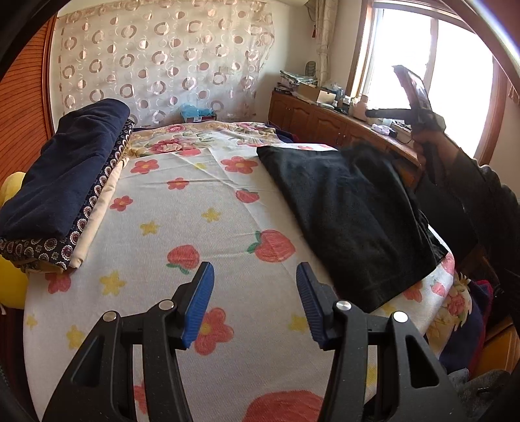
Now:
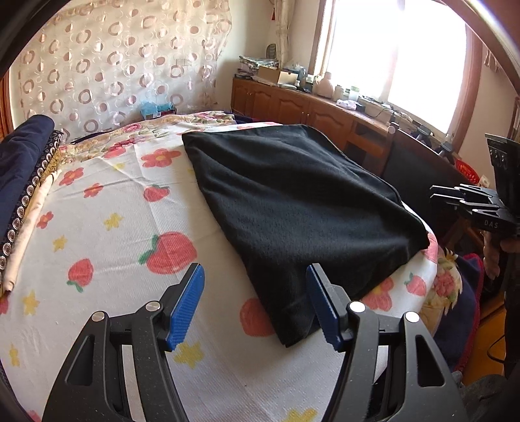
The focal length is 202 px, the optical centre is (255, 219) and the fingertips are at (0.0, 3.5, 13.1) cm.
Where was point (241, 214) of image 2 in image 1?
[320, 223]
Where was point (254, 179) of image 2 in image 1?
[328, 194]
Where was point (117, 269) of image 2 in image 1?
[226, 256]
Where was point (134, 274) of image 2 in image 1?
[244, 261]
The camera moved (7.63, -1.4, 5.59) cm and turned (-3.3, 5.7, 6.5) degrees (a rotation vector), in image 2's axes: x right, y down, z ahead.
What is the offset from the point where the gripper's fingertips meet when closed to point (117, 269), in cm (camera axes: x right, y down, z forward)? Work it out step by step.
Same point in image 1: (226, 256)
Lens distortion: too large to triangulate
Estimated depth ≈ 14.4 cm
Right of the camera ≈ -12.2 cm
Down from the camera ≈ 4.4 cm
Offset = (right, down, depth) − fingertips = (-12.2, 4.4, 14.4) − (0.0, 3.5, 13.1) = (-12.2, 0.9, 1.3) cm
If I closed now, would that point be between the fingertips? no
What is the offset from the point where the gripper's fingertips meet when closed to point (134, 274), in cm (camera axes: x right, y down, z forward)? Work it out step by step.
Same point in image 1: (244, 261)
Lens distortion: too large to triangulate
Estimated depth ≈ 14.4 cm
Right of the camera ≈ -10.2 cm
Down from the camera ≈ 4.7 cm
Offset = (right, down, depth) − fingertips = (-10.2, 4.7, 14.4) − (0.0, 3.5, 13.1) = (-10.2, 1.2, 1.3) cm
If I closed now, would that point be between the fingertips? no
